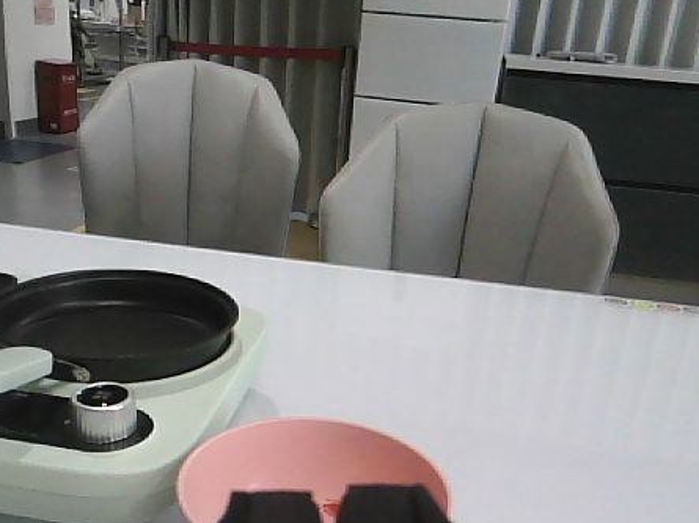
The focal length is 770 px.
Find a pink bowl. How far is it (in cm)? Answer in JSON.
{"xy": [321, 456], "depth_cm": 42.7}
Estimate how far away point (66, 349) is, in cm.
50.1
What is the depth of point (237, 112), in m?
1.741
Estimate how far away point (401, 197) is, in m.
1.318
